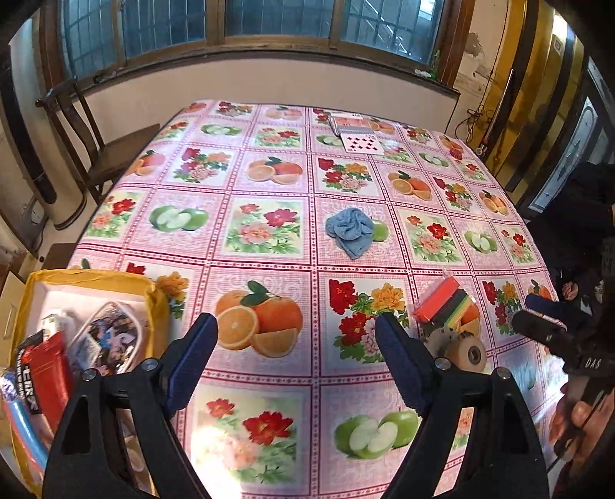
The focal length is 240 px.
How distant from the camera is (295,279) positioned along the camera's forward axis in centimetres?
26.0

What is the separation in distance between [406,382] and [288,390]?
0.147 metres

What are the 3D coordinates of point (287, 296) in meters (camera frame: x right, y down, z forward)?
(-0.008, 0.047, 0.247)

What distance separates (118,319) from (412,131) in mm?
720

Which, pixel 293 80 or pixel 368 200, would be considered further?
pixel 293 80

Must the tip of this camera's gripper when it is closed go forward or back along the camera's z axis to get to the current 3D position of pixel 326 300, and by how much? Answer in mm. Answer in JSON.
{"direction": "forward", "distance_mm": 116}

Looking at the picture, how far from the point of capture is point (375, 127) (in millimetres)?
517

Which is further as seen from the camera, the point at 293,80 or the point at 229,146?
the point at 293,80

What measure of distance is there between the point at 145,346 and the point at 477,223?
52.3 centimetres

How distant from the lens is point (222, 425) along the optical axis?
0.163 meters

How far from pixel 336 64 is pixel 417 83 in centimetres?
47.0

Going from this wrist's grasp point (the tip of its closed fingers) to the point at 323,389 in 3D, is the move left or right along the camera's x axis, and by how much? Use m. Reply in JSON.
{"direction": "right", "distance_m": 0.026}

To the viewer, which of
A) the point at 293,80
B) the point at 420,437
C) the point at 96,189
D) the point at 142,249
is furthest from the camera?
the point at 293,80

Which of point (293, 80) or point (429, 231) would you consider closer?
point (429, 231)

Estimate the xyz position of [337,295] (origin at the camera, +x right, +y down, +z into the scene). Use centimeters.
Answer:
(4.5, 4.7, 25.1)

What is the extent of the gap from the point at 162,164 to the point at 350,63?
1.112 meters

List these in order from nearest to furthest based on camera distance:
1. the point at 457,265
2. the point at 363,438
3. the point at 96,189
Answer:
the point at 363,438 < the point at 457,265 < the point at 96,189

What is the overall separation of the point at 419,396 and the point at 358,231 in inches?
8.51

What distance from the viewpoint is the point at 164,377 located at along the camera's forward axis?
0.067 m

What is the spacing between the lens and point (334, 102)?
1.094 metres

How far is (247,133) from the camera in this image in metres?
0.440

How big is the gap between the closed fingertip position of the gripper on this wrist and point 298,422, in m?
0.125

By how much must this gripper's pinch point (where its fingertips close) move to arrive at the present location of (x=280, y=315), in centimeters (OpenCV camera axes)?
(-1.5, 3.0, 10.4)

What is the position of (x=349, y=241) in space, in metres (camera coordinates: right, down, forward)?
(0.063, -0.012, 0.271)

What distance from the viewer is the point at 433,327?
0.708 ft

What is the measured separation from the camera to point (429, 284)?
0.266m

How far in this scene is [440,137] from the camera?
0.547 meters
